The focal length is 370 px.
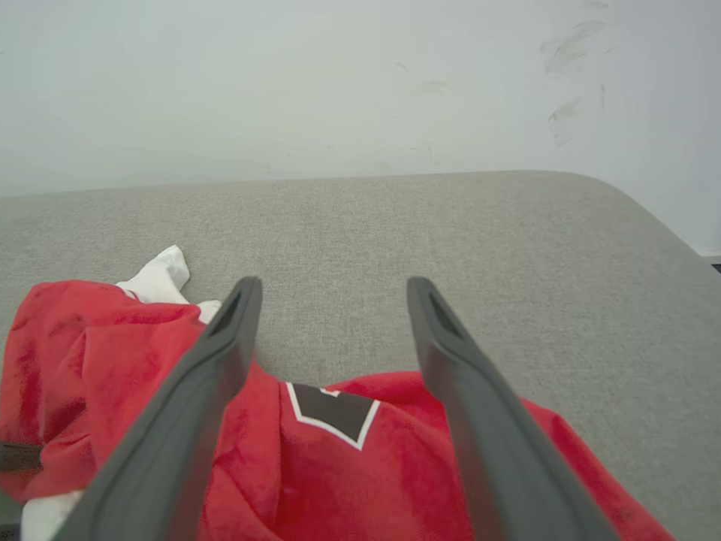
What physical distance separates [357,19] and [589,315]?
45.9cm

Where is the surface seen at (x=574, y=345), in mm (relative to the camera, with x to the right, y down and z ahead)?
(145, 50, 258)

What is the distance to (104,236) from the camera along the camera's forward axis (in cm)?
34.9

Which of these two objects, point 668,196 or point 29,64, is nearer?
point 29,64

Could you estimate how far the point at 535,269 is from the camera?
31.6 cm

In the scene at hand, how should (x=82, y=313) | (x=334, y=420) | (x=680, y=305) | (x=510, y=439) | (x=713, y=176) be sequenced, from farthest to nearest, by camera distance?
1. (x=713, y=176)
2. (x=680, y=305)
3. (x=82, y=313)
4. (x=334, y=420)
5. (x=510, y=439)

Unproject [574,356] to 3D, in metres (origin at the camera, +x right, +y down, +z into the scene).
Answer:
(0.141, 0.057, 0.251)

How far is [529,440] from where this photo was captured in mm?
65

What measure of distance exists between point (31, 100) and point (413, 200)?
61.8cm

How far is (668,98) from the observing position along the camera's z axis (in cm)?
56.7

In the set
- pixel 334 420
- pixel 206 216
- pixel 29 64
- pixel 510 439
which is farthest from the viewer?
pixel 29 64

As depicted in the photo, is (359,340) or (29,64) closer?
(359,340)

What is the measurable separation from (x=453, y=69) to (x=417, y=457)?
1.761 ft

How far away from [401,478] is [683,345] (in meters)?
0.232

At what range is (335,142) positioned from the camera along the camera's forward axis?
0.588 meters

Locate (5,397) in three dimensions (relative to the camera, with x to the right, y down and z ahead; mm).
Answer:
(-211, 76, 194)

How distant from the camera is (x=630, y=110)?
0.577 meters

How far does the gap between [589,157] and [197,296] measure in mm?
647

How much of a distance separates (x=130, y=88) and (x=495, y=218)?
55.0 centimetres

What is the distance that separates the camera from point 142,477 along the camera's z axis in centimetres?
5.4

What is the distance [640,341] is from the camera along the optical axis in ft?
0.860

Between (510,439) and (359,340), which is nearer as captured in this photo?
(510,439)

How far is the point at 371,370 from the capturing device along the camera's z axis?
23.8cm
